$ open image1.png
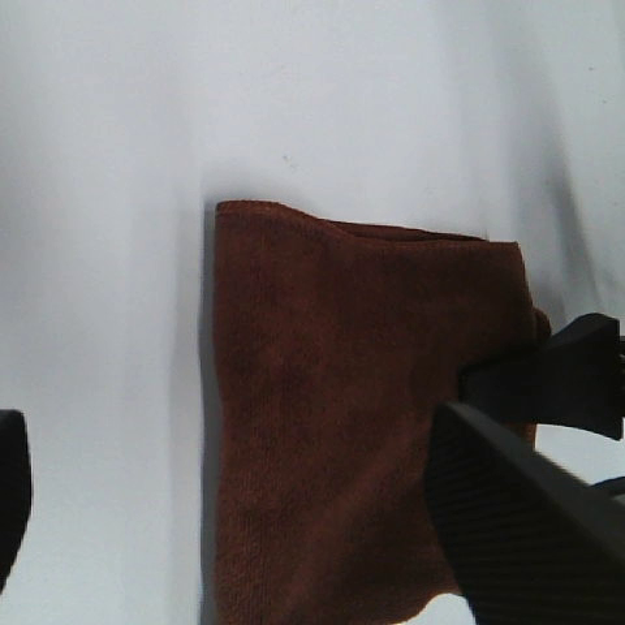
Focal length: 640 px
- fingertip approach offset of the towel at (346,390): 13 cm.
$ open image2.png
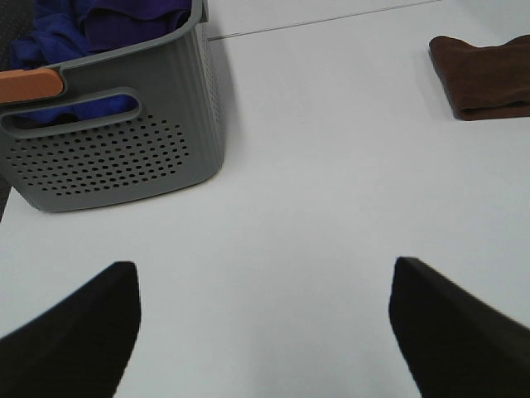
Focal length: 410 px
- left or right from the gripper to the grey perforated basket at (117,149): Left.
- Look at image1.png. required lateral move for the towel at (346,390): Right.
